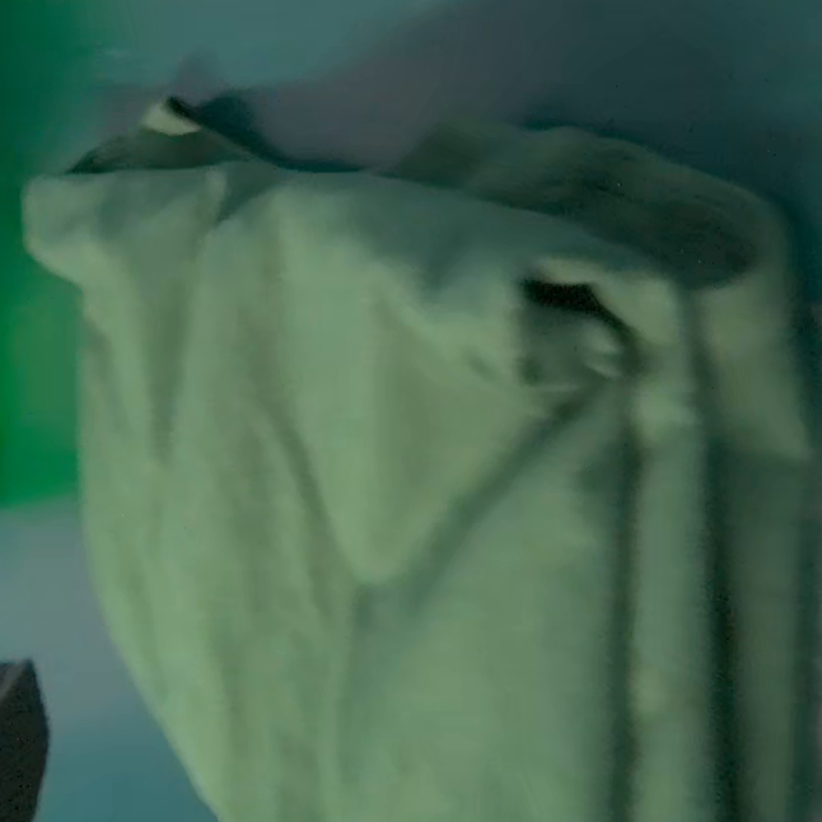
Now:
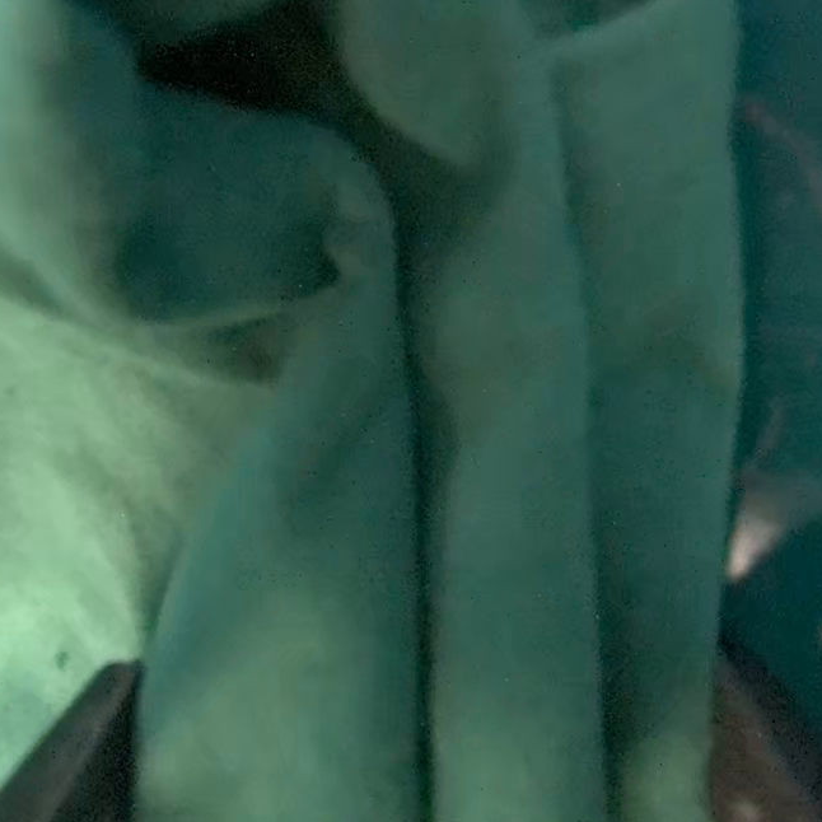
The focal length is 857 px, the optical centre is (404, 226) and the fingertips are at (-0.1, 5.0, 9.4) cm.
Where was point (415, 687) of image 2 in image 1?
[620, 565]
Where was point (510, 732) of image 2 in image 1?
[665, 591]
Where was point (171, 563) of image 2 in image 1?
[505, 495]
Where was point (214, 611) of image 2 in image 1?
[523, 522]
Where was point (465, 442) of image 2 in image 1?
[654, 463]
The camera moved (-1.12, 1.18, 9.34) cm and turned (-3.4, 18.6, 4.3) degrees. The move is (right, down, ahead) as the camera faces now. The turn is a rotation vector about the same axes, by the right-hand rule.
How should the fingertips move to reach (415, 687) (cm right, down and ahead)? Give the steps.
In image 1: (620, 565)
Lens distortion: small, but non-square pixels can throw off triangulation
Depth by eye ≈ 8.2 cm
Right of the camera ≈ 0.1 cm
Down from the camera ≈ 4.2 cm
Offset = (right, down, depth) - fingertips = (0.1, 4.2, 8.2) - (-0.1, 5.0, 9.4) = (0.2, -0.8, -1.2) cm
Between the fingers? maybe
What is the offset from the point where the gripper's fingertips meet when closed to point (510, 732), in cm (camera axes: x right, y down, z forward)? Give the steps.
In image 1: (665, 591)
Lens distortion: small
With the camera's turn undone = (665, 591) rotated by (3.4, -18.6, -4.3) degrees = (400, 508)
Shift in y = 508 - 732 = -224 px
Pixels from centre = 508 - 226 = 282 px
Depth = (focal length × move down - pixels from centre × move ahead) / shift = (857 × 1.18 - 282 × 9.34) / (-224) = (1011.26 - 2633.88) / (-224) = -1622.62 / (-224) = 7.2 cm
Right of the camera ≈ 0.9 cm
Down from the camera ≈ 4.0 cm
Offset = (right, down, depth) - fingertips = (0.9, 4.0, 7.2) - (-0.1, 5.0, 9.4) = (1.0, -1.0, -2.2) cm
Between the fingers? no
